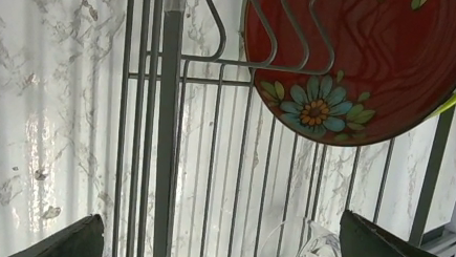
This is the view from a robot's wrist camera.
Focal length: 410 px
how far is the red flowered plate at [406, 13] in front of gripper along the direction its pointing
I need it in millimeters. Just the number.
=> 136
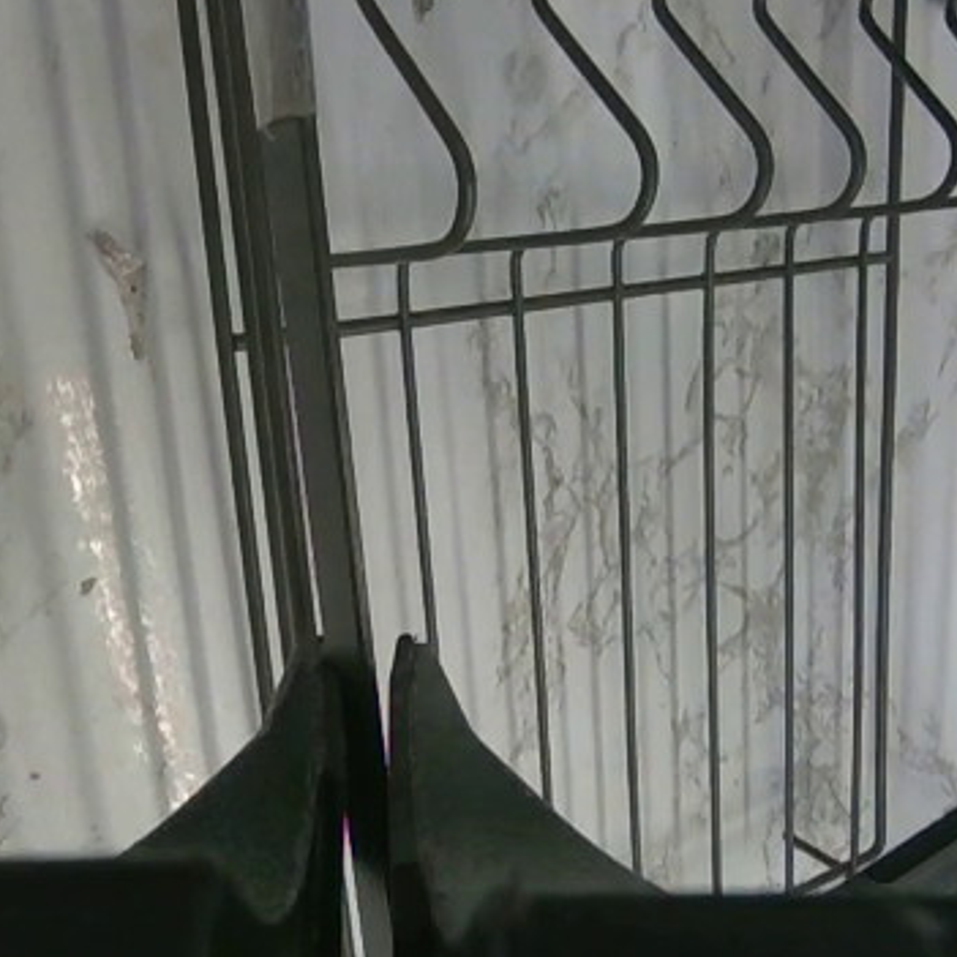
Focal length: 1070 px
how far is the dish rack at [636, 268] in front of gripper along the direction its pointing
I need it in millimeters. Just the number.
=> 156
